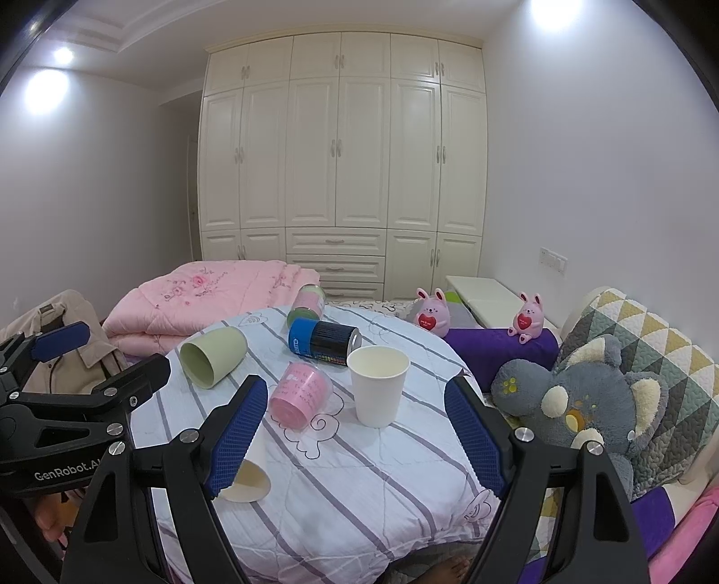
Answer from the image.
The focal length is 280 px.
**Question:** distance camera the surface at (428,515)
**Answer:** 21.1 cm

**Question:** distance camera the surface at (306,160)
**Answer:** 186.3 cm

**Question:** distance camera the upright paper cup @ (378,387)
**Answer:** 28.7 cm

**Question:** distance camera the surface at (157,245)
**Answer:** 258.9 cm

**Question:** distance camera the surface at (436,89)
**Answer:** 158.6 cm

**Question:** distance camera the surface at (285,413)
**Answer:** 30.3 cm

